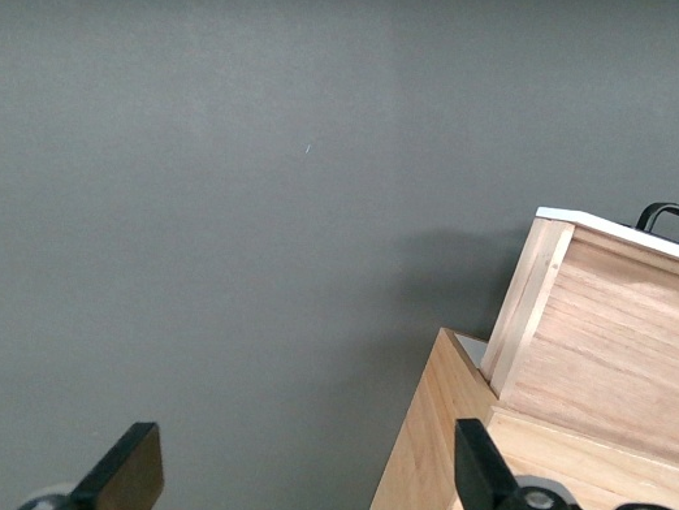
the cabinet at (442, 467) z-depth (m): 0.447
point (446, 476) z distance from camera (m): 0.431
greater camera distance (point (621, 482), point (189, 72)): point (189, 72)
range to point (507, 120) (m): 0.548
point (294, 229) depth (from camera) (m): 0.571
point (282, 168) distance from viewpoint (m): 0.559
